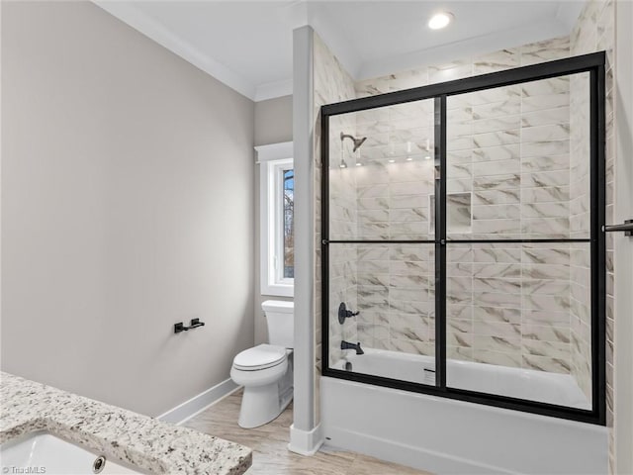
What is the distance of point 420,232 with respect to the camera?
2174mm

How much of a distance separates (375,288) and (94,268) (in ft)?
5.58

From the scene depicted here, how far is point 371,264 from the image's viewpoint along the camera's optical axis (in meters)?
2.36

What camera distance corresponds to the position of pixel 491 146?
2.19 metres

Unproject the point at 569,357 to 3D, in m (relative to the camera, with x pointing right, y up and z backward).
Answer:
(1.41, -0.67, -1.96)

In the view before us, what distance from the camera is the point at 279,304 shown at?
9.70 ft

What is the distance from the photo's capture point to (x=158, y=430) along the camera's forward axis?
2.58 feet

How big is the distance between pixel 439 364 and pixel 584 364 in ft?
2.26

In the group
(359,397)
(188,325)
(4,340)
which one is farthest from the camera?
(188,325)

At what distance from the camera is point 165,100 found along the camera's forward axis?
7.77ft

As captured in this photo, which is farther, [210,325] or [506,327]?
[210,325]

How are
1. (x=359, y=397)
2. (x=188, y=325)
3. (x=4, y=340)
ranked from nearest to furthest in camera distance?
1. (x=4, y=340)
2. (x=359, y=397)
3. (x=188, y=325)

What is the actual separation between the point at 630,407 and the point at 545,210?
3.32 feet

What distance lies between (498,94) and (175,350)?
2.59 meters

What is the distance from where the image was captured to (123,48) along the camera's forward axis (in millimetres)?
2094

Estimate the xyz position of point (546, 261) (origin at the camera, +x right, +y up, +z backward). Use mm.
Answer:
(1319, -139, -2012)

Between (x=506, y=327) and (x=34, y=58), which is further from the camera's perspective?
(x=506, y=327)

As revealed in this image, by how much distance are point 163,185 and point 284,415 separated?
1826 millimetres

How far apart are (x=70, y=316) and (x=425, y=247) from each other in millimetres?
1997

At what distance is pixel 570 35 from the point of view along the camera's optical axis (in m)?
2.21

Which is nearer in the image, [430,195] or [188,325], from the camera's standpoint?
[430,195]

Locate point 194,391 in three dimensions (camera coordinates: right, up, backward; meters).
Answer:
(-0.90, -1.13, -2.58)

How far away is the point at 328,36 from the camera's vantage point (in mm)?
2293
